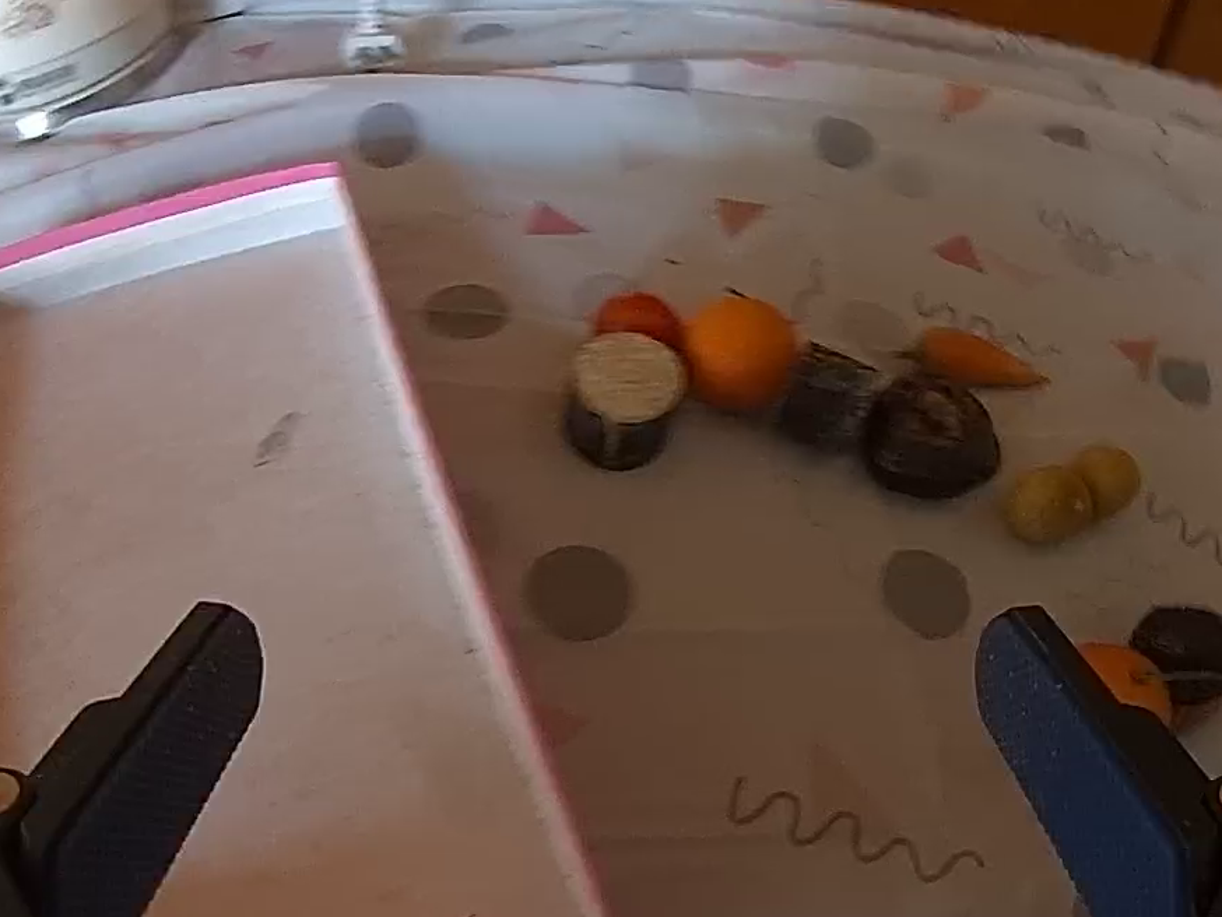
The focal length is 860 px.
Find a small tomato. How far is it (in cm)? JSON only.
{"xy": [635, 316], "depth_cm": 28.3}
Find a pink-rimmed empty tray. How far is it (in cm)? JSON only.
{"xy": [228, 524], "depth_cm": 23.4}
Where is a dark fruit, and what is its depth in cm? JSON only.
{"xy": [1198, 645], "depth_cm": 19.2}
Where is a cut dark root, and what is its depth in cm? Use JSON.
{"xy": [621, 397], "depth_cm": 25.5}
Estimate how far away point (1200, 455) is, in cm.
29.0
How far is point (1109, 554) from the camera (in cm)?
25.5
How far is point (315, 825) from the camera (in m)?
0.176
